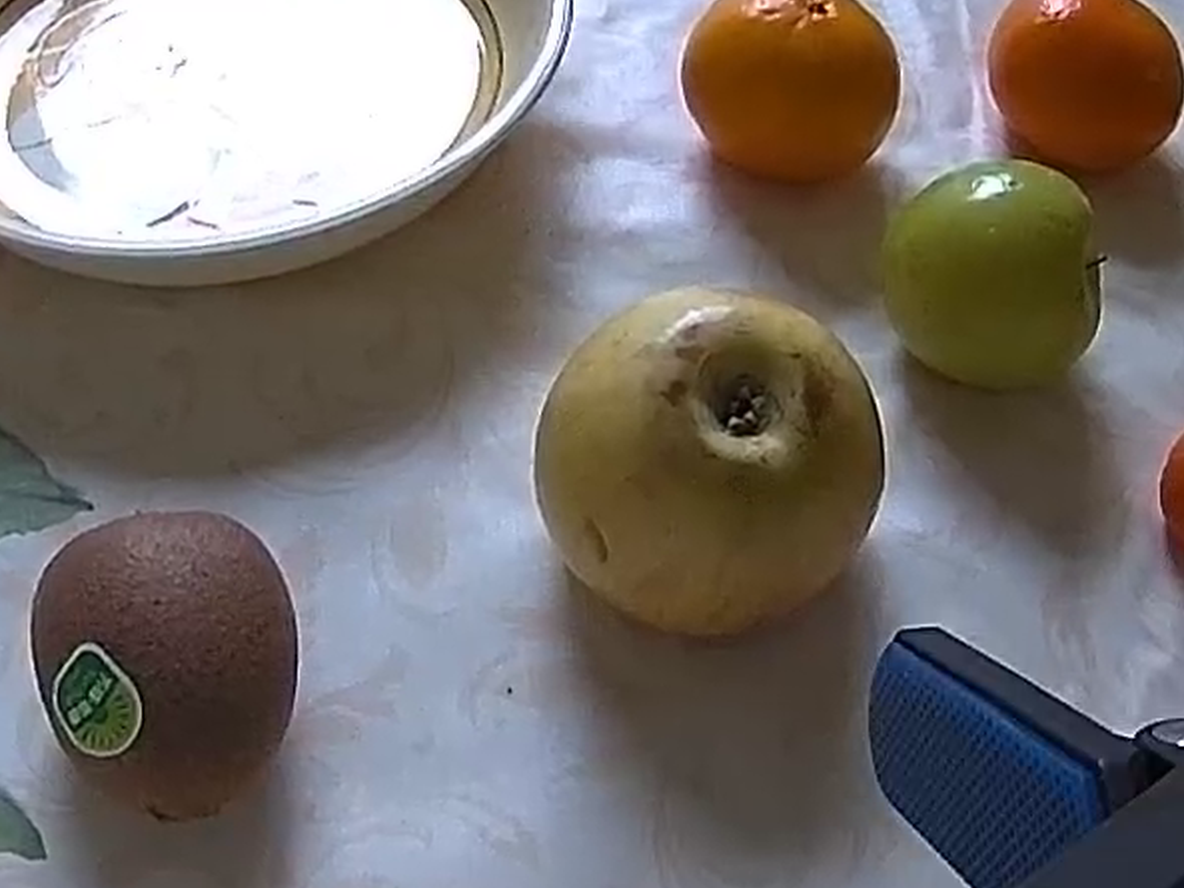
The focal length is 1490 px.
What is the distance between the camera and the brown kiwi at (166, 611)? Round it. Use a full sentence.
The distance between the lens and the brown kiwi at (166, 611) is 27cm.
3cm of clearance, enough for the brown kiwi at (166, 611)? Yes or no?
no
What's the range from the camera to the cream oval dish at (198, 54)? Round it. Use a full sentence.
In this image, the depth of the cream oval dish at (198, 54) is roughly 43cm.
